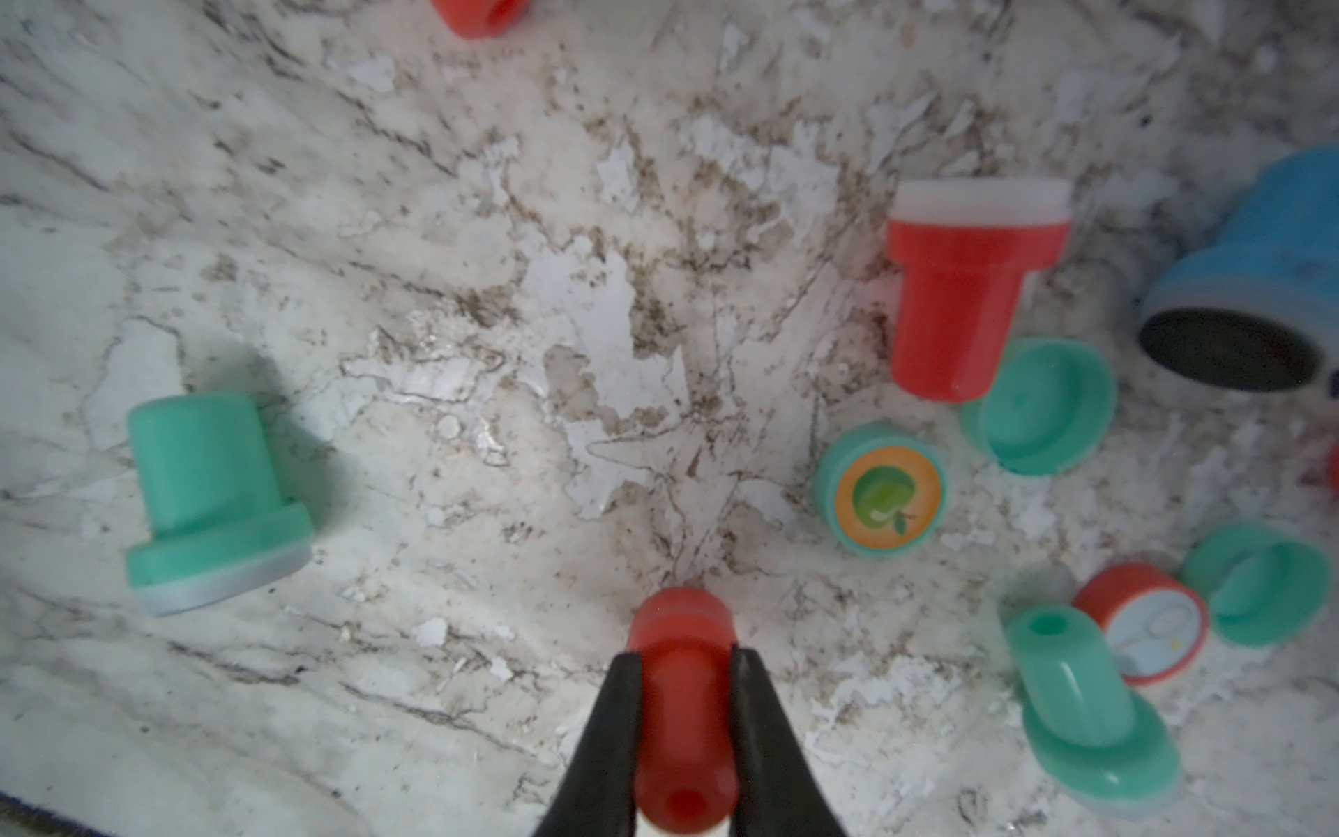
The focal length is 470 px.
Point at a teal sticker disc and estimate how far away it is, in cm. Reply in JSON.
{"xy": [881, 501], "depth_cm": 9.8}
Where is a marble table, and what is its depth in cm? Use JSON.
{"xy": [508, 289], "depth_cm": 9.3}
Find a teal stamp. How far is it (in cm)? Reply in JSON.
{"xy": [210, 501], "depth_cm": 8.4}
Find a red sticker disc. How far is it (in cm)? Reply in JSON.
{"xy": [1141, 623], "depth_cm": 10.8}
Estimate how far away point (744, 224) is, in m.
0.091
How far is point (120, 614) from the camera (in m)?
0.110
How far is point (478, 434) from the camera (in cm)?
10.0
